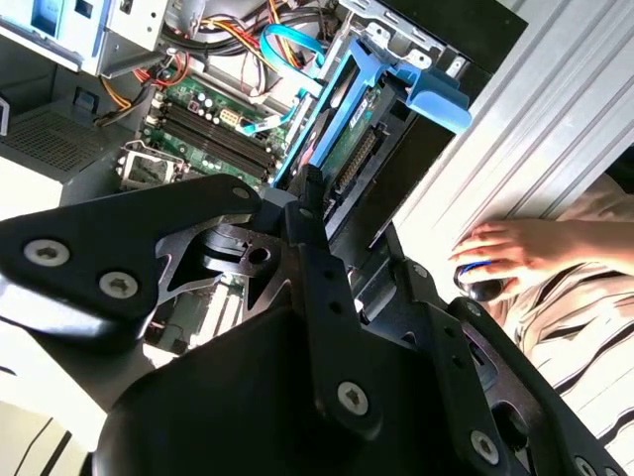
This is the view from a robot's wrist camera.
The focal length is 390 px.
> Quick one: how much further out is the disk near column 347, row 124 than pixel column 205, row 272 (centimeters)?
5.3
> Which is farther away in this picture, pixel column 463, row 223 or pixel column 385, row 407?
pixel column 463, row 223
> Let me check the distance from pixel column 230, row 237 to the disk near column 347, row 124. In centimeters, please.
8.2
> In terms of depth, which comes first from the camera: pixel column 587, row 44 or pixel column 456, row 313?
pixel column 456, row 313
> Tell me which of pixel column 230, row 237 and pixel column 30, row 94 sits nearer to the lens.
pixel column 230, row 237
